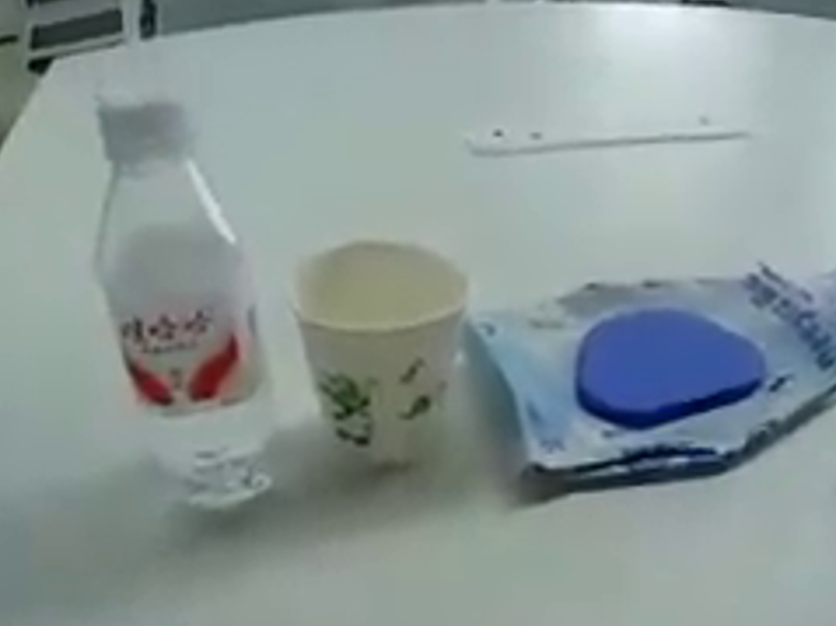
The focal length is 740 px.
In the image, the bottle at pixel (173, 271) is, relative to the paper cup, on the left.
Pushing the blue disc to the bottle moves it, in depth from the camera, closer
In this photo, the way the blue disc must go, left or right, to reach the bottle is left.
